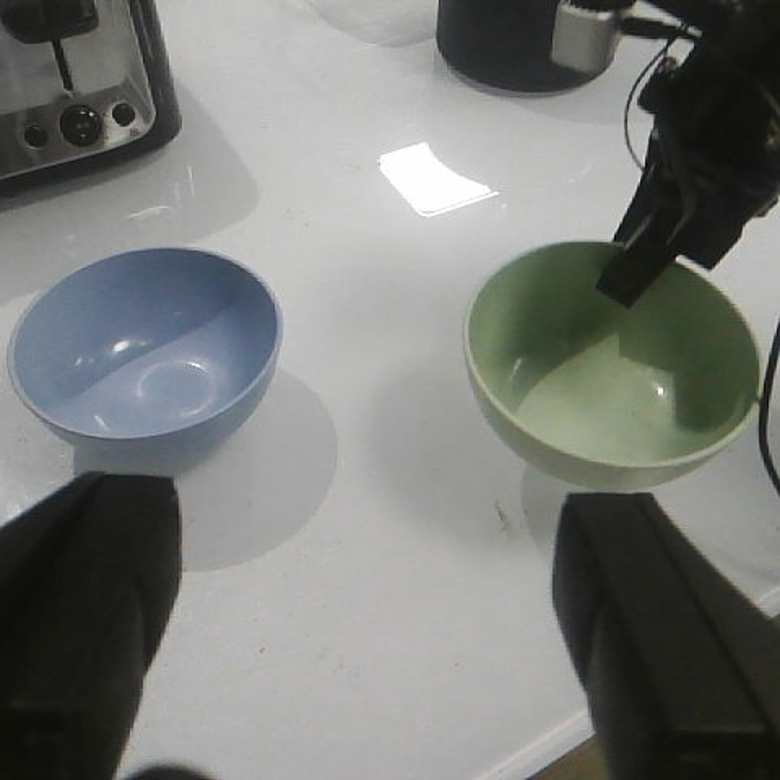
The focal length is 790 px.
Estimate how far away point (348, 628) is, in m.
0.353
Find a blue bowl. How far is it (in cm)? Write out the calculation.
Location: (147, 348)
Endpoints: (52, 430), (255, 276)
Size in the image = √((255 - 52)² + (430 - 276)²) = 255 px
Real size ≈ 13.1 cm
Distance = focal length × real size / size in the image = 790 × 13.1 / 255 = 40.6 cm
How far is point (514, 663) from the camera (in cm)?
34.5
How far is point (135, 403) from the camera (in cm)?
43.1
